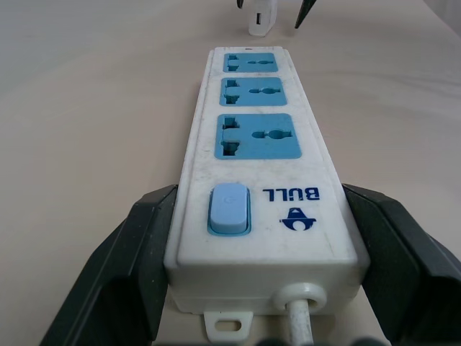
Q1. How far is the blue switch from where the picture was taken?
A1. 8.5 cm.

Q2. how wide the blue switch is?
A2. 1.1 cm.

Q3. Estimate the camera's range to the power strip.
A3. 8.0 cm.

